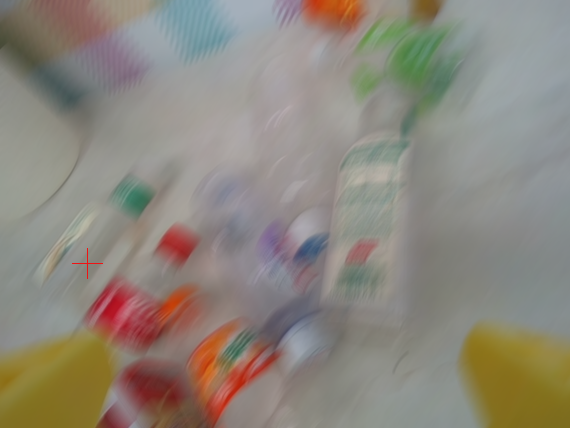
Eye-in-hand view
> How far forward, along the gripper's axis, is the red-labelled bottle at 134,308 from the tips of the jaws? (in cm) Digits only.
14.6
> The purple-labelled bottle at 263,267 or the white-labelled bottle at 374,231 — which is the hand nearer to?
white-labelled bottle
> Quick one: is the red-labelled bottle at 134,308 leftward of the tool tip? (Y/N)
Y.
